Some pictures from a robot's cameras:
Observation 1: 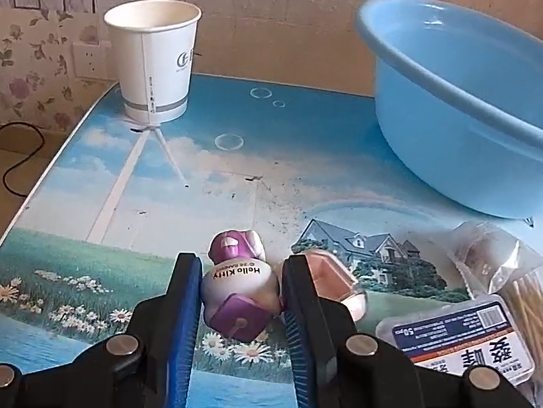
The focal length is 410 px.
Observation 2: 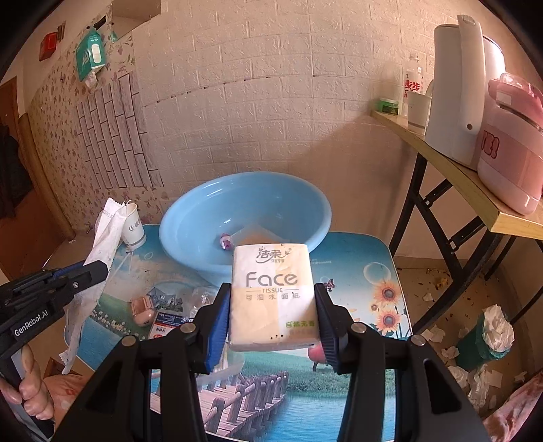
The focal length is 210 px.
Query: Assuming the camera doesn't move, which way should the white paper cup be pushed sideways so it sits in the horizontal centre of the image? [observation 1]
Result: Right
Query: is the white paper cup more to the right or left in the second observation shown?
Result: Right
